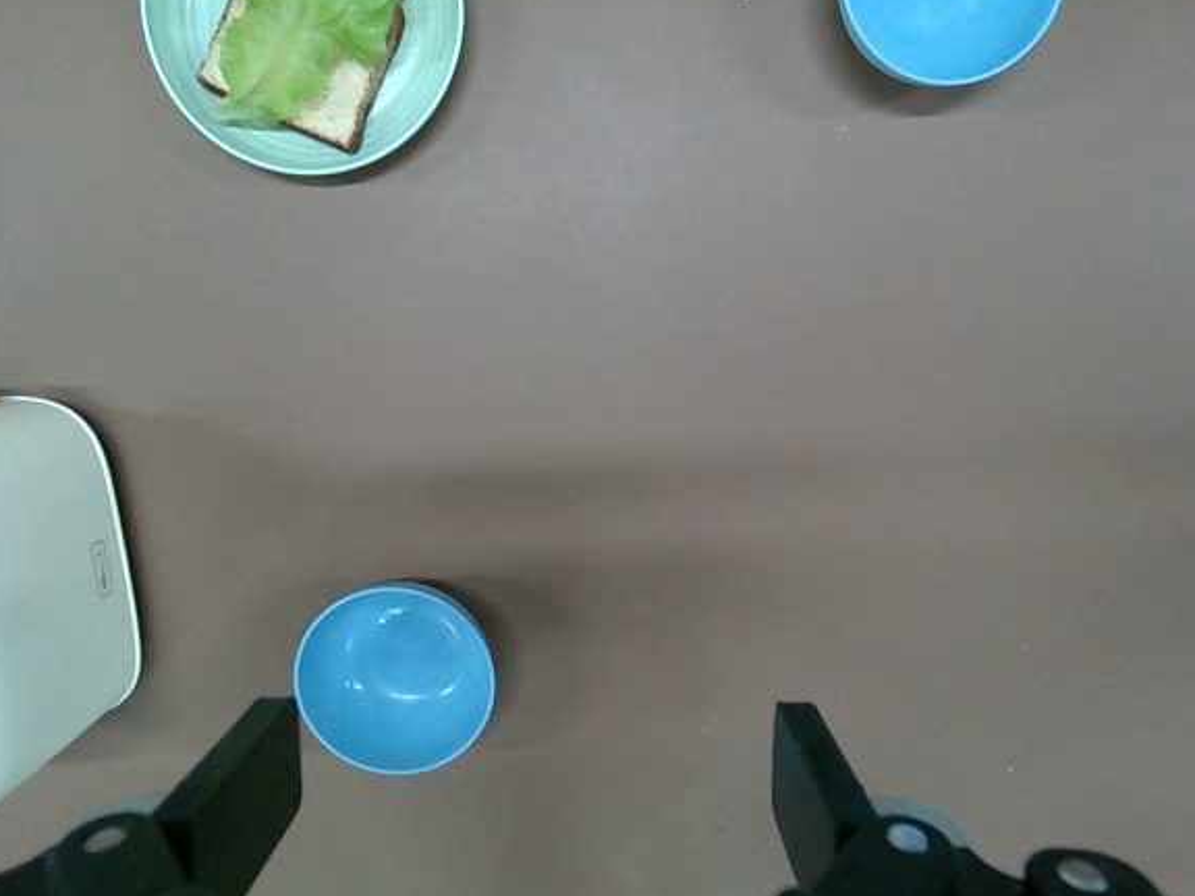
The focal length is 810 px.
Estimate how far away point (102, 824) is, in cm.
10.5
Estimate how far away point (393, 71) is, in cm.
51.5
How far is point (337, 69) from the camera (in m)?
0.50
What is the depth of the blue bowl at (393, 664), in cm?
56.4
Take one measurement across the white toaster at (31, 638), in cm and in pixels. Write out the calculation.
True size ≈ 23.8 cm
Opposite edges: (31, 397), (31, 774)
Size in pixels = 774 - 397 = 377 px
